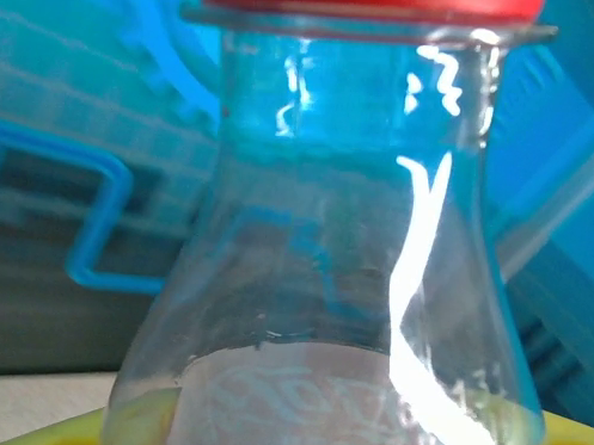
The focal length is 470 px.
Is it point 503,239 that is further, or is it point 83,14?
point 503,239

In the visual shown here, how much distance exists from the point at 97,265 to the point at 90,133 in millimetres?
149

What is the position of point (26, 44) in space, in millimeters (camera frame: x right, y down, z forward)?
(-180, -118, 319)

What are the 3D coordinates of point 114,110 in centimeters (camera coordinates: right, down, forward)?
(-14.4, -8.8, 37.4)

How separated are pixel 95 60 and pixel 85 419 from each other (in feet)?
1.07

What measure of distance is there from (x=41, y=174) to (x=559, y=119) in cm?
64.4

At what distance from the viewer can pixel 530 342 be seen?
0.77m

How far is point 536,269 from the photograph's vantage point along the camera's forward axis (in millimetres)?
785

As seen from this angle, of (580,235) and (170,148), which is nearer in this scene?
(170,148)

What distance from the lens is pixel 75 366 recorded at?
21.66 inches

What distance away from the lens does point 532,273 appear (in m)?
0.79

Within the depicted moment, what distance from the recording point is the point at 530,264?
0.80 meters

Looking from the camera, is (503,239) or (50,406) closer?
(50,406)

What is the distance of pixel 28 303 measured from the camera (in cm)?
45.9

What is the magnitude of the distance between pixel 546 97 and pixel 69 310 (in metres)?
0.63

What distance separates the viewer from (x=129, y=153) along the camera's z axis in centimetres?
40.4

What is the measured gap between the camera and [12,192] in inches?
15.01

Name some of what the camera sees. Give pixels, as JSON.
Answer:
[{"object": "red-capped bottle", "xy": [326, 317]}]
